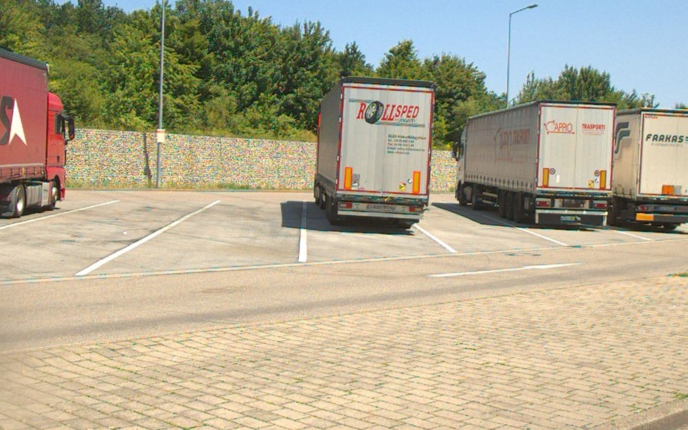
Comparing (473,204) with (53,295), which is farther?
(473,204)

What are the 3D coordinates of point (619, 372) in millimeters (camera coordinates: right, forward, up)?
(2119, 7673, -1156)

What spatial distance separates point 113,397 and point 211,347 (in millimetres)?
1836

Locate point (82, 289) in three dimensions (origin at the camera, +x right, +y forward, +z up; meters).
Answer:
(-3.57, 13.42, -0.97)

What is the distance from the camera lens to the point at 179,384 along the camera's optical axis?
6.66m

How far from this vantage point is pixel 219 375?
6.97 m

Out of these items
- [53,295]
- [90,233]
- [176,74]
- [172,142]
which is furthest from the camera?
[176,74]

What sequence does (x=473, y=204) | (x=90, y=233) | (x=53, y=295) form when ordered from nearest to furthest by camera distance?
(x=53, y=295) → (x=90, y=233) → (x=473, y=204)

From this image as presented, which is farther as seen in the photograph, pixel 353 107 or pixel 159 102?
pixel 159 102

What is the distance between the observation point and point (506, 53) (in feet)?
227

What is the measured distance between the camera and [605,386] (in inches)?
285

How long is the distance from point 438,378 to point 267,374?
1237 mm

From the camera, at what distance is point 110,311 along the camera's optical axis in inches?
431

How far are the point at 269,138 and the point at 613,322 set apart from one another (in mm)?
46843

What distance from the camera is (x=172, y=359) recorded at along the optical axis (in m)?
7.52

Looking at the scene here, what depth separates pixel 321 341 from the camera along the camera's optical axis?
855cm

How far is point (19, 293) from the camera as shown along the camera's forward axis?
12.9 m

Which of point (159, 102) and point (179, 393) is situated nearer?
point (179, 393)

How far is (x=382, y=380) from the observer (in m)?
7.05

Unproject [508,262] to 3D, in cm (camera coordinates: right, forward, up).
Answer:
(320, 1937, -88)

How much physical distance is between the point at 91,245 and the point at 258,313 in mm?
9812

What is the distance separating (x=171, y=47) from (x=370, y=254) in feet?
119

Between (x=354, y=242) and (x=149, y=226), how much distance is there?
5.56 meters
